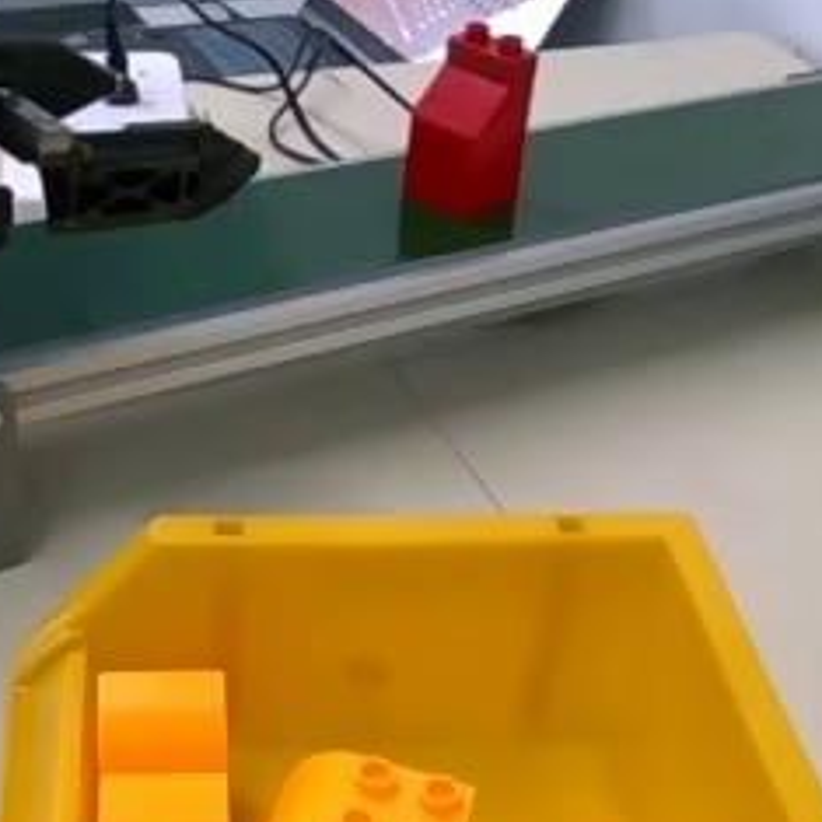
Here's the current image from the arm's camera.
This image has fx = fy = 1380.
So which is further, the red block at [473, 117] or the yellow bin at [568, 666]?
The red block.
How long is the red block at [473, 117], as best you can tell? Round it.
7 centimetres.
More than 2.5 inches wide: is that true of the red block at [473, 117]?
No.
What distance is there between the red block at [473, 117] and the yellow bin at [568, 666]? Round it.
22 centimetres.
